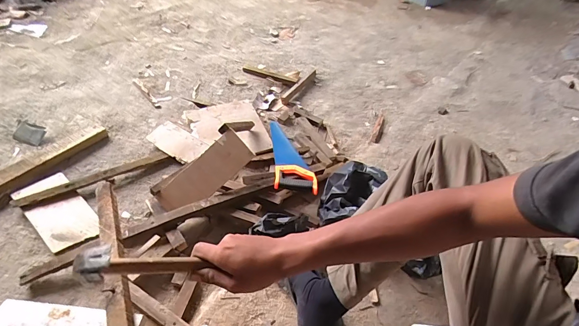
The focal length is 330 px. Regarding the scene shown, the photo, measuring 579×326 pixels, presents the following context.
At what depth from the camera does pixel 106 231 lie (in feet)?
1.90

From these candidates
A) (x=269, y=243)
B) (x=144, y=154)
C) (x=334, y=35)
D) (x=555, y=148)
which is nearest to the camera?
(x=269, y=243)

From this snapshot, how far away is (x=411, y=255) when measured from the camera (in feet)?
1.36

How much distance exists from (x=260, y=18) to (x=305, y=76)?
686 millimetres

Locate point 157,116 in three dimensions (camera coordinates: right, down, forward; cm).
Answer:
(-50.1, -17.6, 123.5)

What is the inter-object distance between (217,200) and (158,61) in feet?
3.09

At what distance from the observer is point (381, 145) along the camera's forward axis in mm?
1168

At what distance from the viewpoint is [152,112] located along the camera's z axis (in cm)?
124.5

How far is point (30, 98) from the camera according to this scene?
4.171ft

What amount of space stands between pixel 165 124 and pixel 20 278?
59.9cm

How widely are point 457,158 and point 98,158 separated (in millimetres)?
1056

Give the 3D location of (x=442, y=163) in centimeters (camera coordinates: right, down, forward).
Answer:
(26.4, 0.1, 56.0)

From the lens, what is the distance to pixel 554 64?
1.71m

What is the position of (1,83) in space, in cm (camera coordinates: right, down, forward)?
(-118.2, -32.7, 133.5)

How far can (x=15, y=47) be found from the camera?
1.51 m

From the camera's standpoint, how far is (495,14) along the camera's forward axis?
2133 mm

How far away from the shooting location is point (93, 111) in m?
1.23

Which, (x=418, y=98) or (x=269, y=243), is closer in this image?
(x=269, y=243)

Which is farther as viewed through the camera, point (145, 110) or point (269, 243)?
point (145, 110)

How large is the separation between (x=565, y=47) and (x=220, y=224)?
217.9cm

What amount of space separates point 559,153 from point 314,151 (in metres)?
0.90

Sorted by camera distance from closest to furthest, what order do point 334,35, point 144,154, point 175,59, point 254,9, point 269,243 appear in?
point 269,243 < point 144,154 < point 175,59 < point 334,35 < point 254,9

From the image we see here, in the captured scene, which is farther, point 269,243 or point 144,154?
point 144,154
